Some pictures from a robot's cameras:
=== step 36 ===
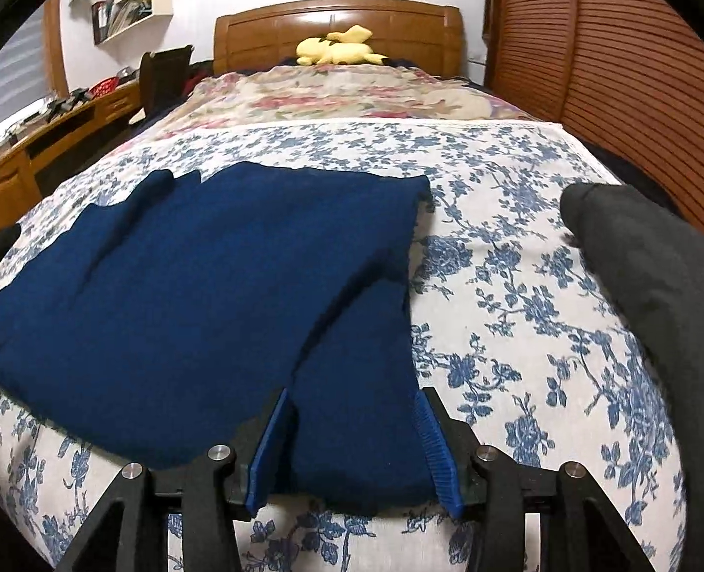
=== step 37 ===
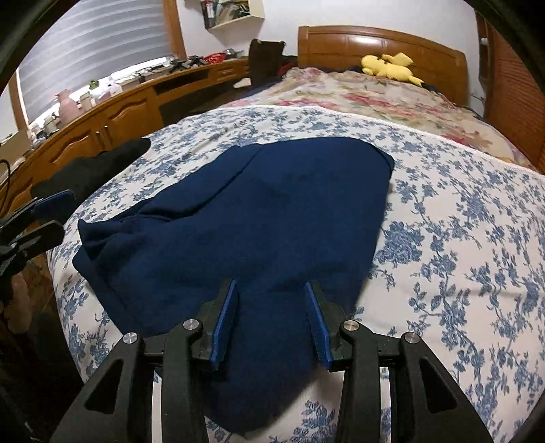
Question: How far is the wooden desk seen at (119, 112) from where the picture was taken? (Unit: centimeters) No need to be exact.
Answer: 86 centimetres

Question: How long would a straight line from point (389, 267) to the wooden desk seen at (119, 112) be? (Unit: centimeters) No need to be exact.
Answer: 139 centimetres

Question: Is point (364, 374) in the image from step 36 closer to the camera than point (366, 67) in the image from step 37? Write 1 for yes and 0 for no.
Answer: 1

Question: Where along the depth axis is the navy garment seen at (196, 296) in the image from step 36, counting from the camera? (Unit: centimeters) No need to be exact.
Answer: 19 centimetres

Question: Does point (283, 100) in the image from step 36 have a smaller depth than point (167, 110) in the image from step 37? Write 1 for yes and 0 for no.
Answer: 1

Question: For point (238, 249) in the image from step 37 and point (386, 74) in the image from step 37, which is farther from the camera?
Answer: point (386, 74) in the image from step 37

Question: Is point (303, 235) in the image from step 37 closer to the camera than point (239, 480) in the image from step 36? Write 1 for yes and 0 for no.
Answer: 0

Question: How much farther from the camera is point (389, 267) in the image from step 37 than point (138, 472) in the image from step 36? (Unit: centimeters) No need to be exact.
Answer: 12 centimetres

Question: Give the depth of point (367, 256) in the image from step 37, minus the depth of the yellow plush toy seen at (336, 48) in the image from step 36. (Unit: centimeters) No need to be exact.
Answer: -114 centimetres

